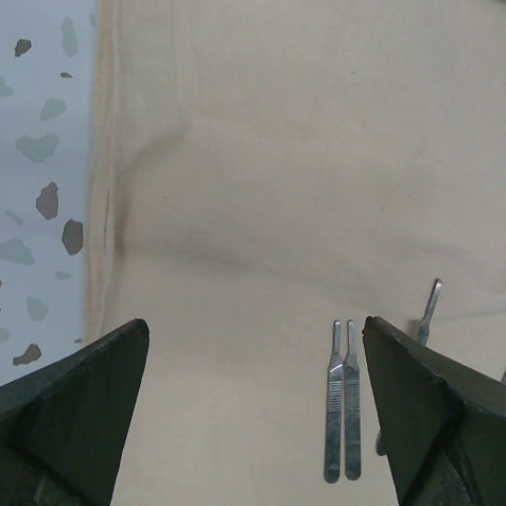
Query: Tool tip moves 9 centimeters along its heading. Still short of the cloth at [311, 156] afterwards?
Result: Yes
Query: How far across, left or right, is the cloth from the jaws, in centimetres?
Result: 2.7 centimeters to the right, roughly.
